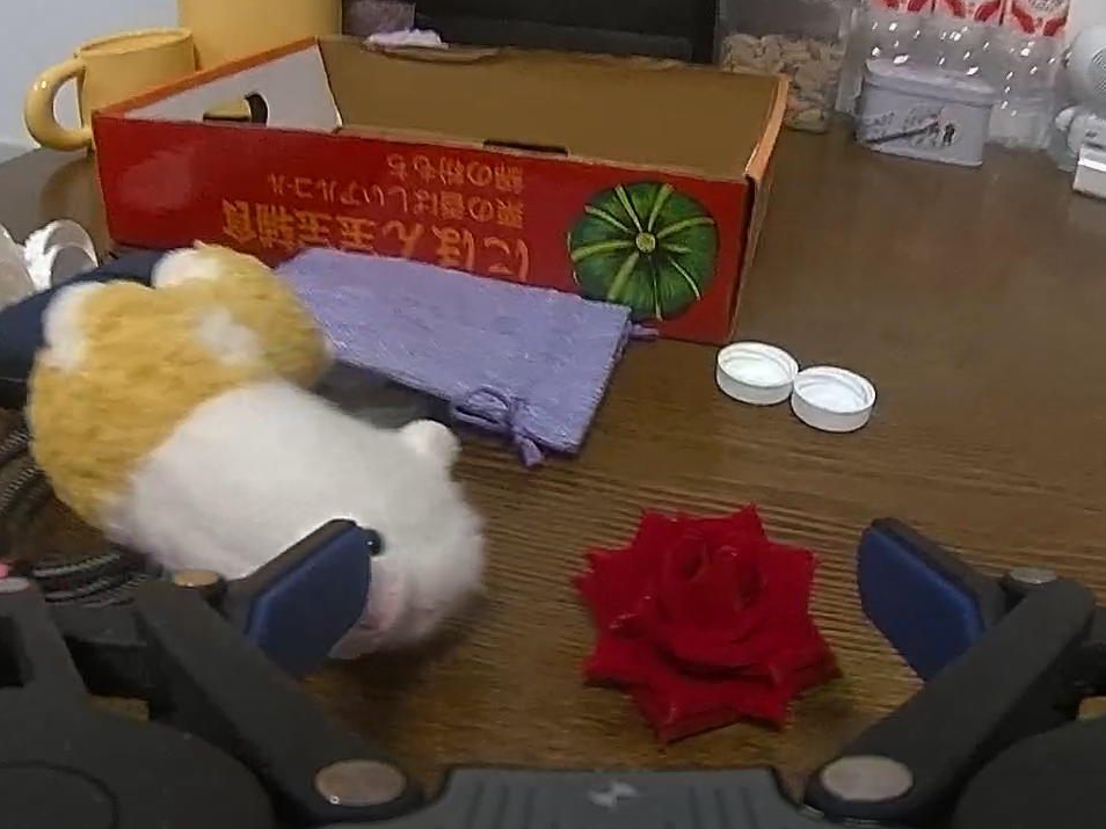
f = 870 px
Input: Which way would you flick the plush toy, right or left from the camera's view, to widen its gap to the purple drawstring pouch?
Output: Left.
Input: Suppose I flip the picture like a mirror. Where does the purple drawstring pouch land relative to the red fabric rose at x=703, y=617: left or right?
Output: Right.
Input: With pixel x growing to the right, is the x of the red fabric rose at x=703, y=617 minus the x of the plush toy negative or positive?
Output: Positive.
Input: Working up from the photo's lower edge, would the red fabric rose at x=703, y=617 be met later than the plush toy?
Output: No.
